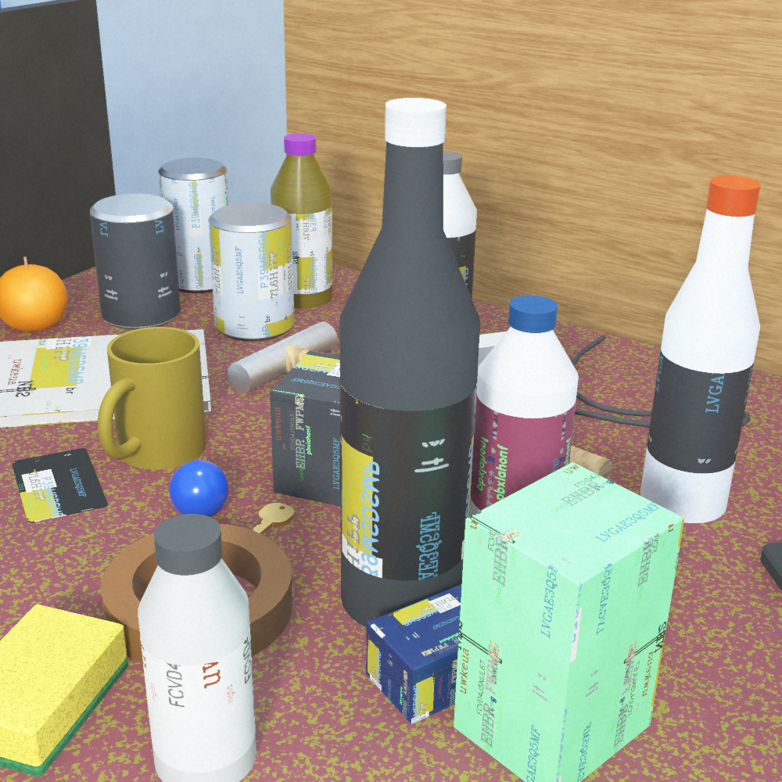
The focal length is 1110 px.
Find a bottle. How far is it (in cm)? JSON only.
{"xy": [407, 387], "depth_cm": 57.4}
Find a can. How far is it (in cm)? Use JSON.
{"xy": [252, 270], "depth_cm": 97.4}
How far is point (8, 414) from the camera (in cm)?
85.7
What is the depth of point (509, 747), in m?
0.552
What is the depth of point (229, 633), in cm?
50.6
